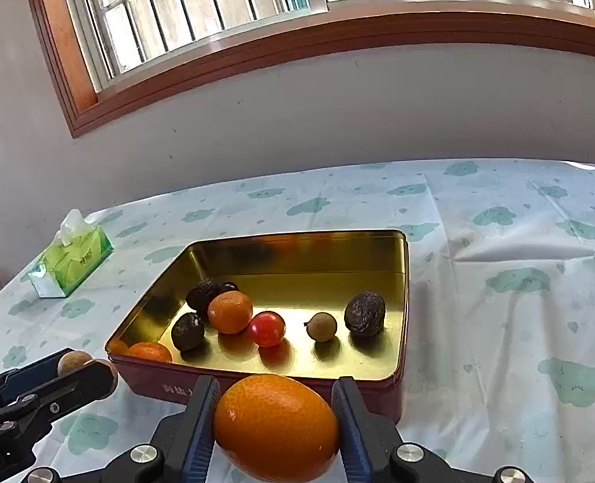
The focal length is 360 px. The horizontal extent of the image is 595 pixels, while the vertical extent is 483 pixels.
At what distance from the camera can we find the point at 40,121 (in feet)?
2.959

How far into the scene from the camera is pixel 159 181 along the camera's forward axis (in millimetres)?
916

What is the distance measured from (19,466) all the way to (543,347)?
1.075ft

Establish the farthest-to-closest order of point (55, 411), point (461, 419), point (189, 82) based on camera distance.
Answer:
point (189, 82) → point (461, 419) → point (55, 411)

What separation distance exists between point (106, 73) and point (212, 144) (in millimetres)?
510

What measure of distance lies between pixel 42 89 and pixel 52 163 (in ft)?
0.871

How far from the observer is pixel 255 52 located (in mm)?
684

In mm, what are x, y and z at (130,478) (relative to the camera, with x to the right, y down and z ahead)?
(-36, 50, 58)

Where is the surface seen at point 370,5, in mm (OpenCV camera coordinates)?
(169, -536, 660)

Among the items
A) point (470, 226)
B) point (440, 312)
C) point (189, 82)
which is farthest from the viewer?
point (189, 82)

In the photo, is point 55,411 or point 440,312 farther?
point 440,312

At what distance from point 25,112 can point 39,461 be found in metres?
1.176

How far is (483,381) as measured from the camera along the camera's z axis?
21.2 cm

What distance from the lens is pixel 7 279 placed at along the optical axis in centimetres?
147.5

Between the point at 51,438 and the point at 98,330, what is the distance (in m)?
0.156

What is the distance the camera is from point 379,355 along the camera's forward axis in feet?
0.855

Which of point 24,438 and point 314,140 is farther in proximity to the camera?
point 314,140

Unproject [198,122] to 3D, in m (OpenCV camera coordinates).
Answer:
(-0.233, -0.294, 0.805)

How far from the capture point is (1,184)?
1097 mm

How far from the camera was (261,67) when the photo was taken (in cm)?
69.8

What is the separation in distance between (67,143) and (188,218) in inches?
26.41

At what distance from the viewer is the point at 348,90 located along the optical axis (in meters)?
0.687

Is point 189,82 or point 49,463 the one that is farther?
point 189,82
